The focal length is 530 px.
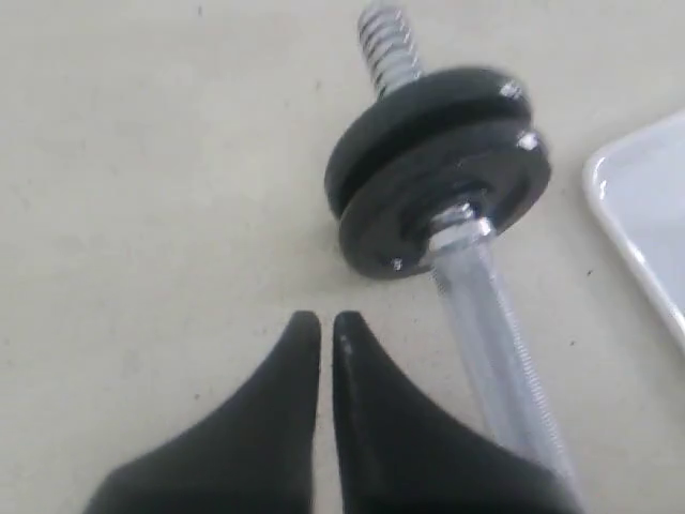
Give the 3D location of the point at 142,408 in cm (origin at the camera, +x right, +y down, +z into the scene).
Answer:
(-7.8, 6.9, 20.9)

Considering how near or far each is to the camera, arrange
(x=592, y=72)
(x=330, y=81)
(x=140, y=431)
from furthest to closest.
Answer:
(x=592, y=72) > (x=330, y=81) > (x=140, y=431)

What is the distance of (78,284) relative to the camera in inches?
8.72

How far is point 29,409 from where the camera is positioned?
0.201 m

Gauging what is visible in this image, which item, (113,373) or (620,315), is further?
(620,315)

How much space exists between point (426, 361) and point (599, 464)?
3.64 inches

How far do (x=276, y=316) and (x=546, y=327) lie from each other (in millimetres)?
137

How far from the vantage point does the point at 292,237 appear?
0.250m

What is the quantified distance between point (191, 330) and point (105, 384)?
0.123 feet

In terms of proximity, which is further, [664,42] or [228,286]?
[664,42]

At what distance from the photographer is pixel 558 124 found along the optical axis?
32.4 centimetres

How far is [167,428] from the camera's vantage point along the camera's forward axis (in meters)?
0.208

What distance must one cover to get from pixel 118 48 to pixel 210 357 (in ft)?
0.534

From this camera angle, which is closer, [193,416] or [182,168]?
[193,416]

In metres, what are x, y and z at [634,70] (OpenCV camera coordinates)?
(0.196, -0.109, 0.356)

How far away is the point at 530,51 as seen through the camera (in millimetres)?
339

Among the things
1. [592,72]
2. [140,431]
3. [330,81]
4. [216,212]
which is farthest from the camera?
[592,72]

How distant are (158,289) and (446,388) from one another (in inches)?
5.33

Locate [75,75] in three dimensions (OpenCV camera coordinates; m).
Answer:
(-0.128, -0.076, 0.258)

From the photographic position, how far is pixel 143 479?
61 millimetres

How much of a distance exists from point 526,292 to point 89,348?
0.206 m

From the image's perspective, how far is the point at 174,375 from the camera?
21.6cm

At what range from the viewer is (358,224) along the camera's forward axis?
0.617ft
